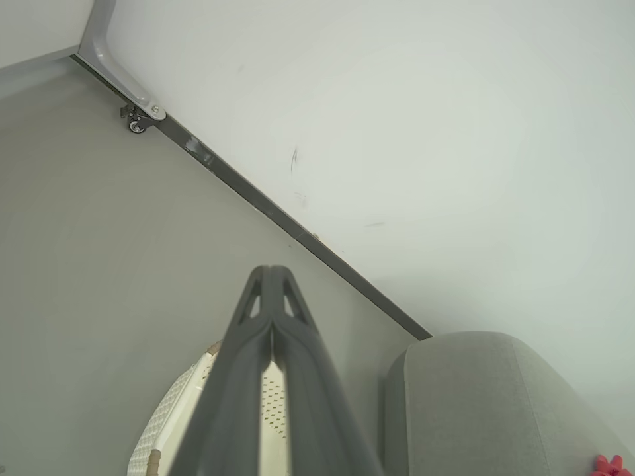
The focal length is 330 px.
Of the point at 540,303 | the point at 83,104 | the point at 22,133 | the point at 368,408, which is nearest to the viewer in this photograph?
the point at 22,133

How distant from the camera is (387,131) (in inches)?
26.37

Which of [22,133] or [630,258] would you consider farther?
[630,258]

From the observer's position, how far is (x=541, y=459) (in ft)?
1.662

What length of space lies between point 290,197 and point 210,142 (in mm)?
233

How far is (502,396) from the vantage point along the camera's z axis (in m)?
0.591

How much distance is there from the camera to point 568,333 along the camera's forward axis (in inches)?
37.87

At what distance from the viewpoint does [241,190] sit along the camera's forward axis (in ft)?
2.623

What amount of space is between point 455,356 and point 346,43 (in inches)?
25.30

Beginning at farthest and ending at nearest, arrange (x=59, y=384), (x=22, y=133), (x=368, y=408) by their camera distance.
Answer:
1. (x=368, y=408)
2. (x=22, y=133)
3. (x=59, y=384)

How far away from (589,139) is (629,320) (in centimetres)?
56.1

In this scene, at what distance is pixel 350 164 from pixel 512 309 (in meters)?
0.613

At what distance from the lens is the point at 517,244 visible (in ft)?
2.631

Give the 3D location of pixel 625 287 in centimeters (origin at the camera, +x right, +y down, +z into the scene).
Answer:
(73.1, 11.7, 82.8)

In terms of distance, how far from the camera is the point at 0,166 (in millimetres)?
427

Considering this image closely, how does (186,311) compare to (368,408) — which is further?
(368,408)

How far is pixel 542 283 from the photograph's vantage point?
866 millimetres

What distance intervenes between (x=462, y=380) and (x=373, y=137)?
0.505 m

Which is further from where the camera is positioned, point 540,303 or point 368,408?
point 540,303

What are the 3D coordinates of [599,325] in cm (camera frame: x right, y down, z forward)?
(74.6, 23.3, 92.4)

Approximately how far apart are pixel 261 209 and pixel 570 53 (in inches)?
26.31

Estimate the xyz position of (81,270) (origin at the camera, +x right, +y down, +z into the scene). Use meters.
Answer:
(-0.360, 0.051, 0.450)

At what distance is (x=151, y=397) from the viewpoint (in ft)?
1.439
